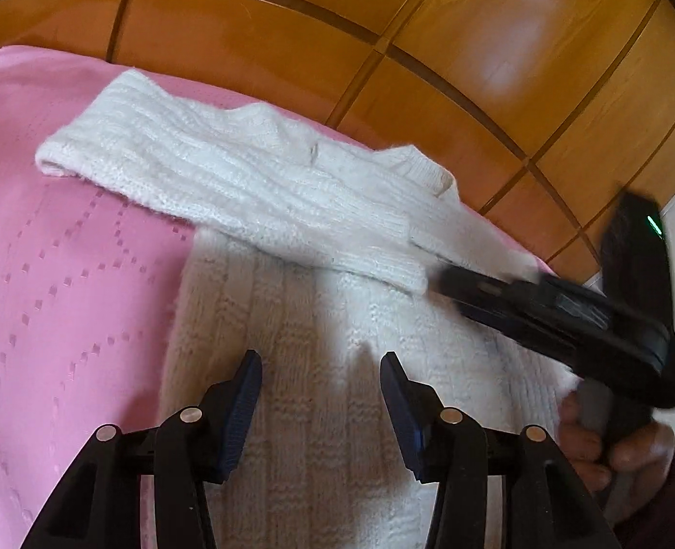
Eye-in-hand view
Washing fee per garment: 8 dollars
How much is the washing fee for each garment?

The washing fee is 8 dollars per garment.

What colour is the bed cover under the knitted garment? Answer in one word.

Pink

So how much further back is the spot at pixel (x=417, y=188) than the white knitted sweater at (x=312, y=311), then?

0.180 metres

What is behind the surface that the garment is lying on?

There is a brown, shiny panel with dark lines dividing it into sections.

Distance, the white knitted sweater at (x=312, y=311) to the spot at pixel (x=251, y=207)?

0.066 metres

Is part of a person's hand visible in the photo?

Yes, some fingers can be seen at the right side, holding a dark device.

